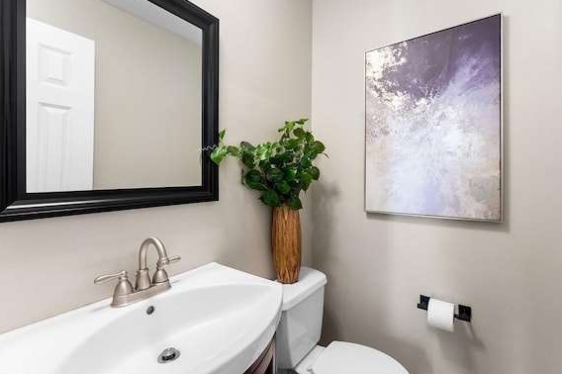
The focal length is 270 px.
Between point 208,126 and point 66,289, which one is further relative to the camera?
point 208,126

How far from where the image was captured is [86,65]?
0.79 m

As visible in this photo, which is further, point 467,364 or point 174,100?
point 467,364

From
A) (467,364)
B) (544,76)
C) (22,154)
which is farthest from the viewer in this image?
(467,364)

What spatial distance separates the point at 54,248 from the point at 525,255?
1612mm

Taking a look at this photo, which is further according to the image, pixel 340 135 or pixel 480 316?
pixel 340 135

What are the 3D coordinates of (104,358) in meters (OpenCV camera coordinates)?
(-0.42, 0.41, 0.67)

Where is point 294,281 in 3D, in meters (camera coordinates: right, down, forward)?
(0.07, 0.44, 1.28)

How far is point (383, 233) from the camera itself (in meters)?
1.40

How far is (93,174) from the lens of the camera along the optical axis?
811mm

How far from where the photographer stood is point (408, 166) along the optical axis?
1.29 metres

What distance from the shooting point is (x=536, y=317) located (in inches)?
41.1

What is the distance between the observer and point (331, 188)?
159cm

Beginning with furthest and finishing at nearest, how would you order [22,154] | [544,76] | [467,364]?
[467,364] > [544,76] > [22,154]

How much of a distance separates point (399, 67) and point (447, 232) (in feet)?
2.72

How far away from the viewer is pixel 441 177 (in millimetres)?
1197

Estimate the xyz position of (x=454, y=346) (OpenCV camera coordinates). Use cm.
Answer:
(80, 73, 123)

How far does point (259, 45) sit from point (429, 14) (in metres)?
0.82

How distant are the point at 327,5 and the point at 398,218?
1301 millimetres

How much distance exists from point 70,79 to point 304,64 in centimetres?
117

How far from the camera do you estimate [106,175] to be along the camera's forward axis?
838 mm

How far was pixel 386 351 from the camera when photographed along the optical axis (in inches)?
55.7

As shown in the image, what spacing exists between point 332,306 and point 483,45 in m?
1.51
